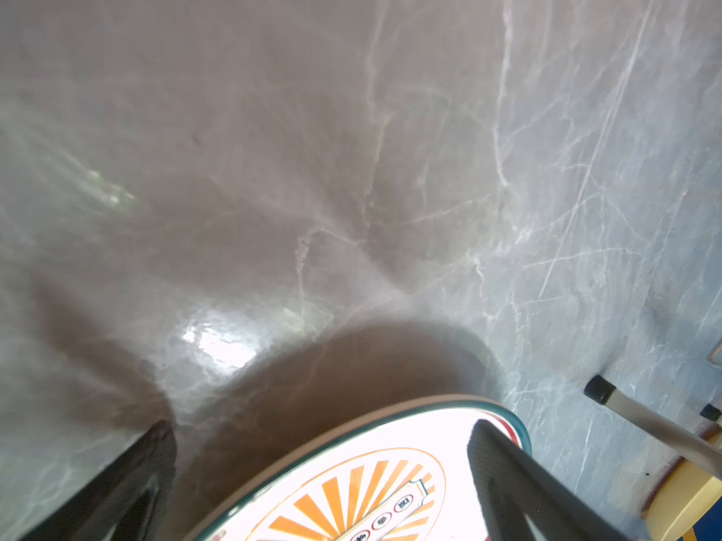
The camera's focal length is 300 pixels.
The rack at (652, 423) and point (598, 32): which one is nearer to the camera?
point (598, 32)
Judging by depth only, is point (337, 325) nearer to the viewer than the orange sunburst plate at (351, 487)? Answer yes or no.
yes
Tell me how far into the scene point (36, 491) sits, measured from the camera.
80 millimeters
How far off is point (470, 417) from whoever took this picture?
142 millimeters
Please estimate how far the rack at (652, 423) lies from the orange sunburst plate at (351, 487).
184 millimeters
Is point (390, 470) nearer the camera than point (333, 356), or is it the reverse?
point (333, 356)
